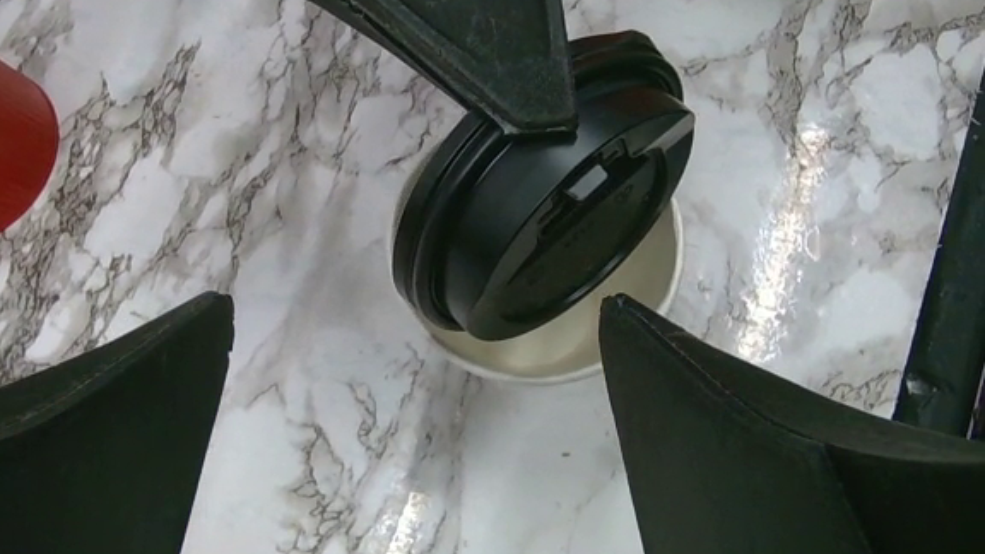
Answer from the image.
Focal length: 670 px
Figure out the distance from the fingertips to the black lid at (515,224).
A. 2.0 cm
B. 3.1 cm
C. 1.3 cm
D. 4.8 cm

B

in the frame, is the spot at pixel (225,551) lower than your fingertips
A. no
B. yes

B

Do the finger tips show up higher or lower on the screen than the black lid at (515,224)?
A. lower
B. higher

A

